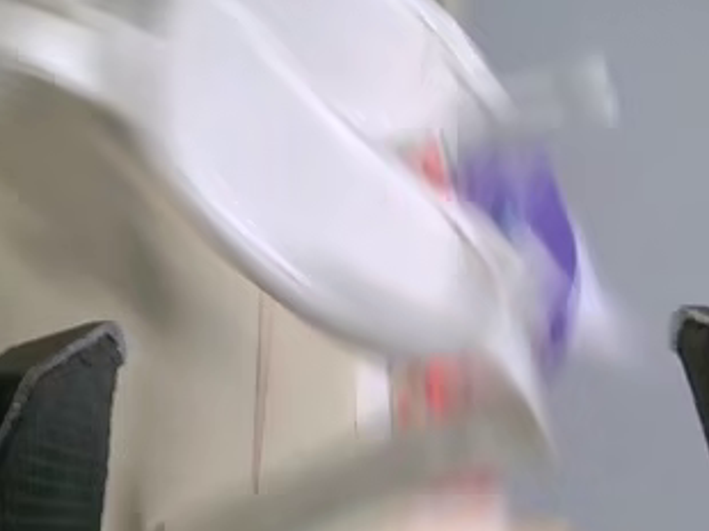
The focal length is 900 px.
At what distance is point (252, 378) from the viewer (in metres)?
0.32

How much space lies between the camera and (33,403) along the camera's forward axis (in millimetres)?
75

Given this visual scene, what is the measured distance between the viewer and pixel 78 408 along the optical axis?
0.09 m

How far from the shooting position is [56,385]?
0.08m

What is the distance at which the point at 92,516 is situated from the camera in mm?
92

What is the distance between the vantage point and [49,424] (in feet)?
0.26

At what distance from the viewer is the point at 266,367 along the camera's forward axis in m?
0.33

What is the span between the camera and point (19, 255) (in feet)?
0.65
